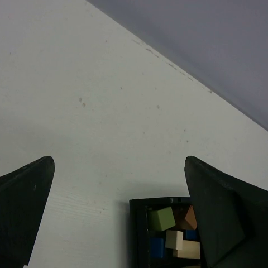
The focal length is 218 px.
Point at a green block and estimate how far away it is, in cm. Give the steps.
Position in the image: (161, 217)
Endpoints: (148, 222), (174, 217)
Apparent size = √((174 - 148)² + (222 - 217)²) = 26 px
True size ≈ 4.0 cm
Distance = focal length · true size / apparent size = 218 · 4.0 / 26 = 33.5 cm
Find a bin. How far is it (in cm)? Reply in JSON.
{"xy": [138, 234], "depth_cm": 33.0}
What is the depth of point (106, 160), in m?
0.37
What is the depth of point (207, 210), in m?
0.10
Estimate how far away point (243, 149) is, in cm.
65.5
